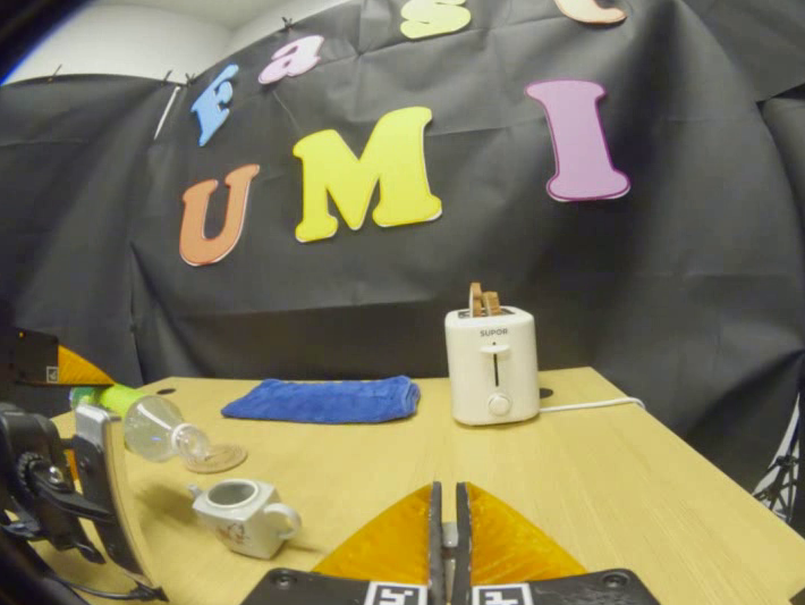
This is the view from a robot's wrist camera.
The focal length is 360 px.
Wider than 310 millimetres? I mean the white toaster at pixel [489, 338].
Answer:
No
